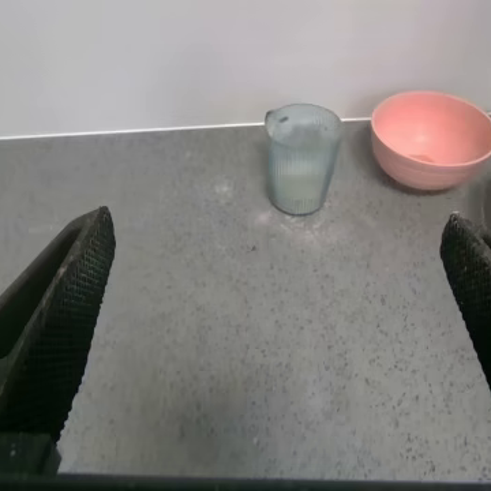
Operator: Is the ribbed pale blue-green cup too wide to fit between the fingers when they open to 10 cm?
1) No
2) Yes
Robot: 1) No
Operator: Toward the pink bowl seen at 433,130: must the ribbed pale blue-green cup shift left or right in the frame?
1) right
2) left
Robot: 1) right
